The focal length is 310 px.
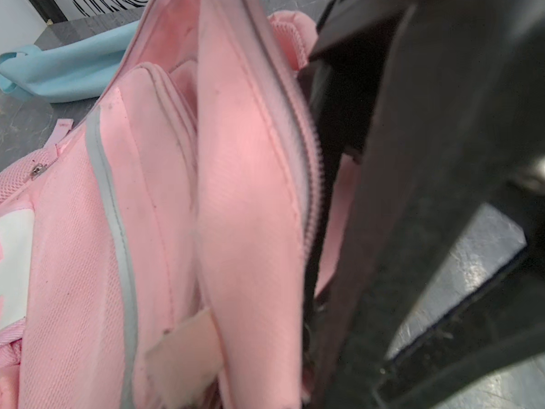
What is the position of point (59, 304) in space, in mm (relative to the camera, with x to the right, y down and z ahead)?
(-122, 53, 170)

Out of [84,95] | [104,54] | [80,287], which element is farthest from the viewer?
[84,95]

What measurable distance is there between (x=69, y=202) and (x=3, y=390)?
0.108m

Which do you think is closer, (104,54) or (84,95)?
(104,54)

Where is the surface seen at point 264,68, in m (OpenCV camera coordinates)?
(-0.002, -0.032, 0.079)

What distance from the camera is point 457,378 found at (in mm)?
63

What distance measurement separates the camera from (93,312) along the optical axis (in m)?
0.150

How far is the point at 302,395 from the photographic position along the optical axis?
71 mm

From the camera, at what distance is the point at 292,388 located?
0.217 feet

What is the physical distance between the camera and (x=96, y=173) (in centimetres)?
18.0

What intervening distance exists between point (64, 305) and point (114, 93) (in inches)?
4.76

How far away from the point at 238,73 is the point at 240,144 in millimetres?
18

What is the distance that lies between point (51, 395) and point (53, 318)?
0.040 metres

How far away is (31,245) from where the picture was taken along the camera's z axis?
217 millimetres

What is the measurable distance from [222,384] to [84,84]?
0.449 m

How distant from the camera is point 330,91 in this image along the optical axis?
0.080m

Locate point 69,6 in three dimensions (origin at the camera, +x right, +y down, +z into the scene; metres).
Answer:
(-0.421, -0.382, 0.635)

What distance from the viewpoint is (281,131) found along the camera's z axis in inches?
3.01

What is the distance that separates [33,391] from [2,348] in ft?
0.184

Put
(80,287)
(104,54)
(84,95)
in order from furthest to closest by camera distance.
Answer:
(84,95), (104,54), (80,287)

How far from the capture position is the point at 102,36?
0.377 m
